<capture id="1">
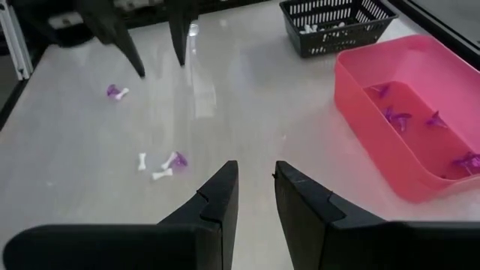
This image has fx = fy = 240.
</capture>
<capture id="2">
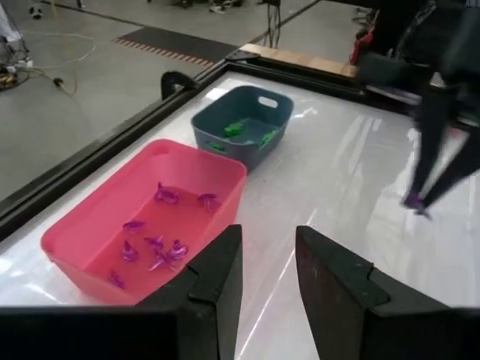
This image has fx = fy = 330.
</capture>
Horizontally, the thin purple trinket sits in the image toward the left.
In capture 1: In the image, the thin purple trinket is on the right.
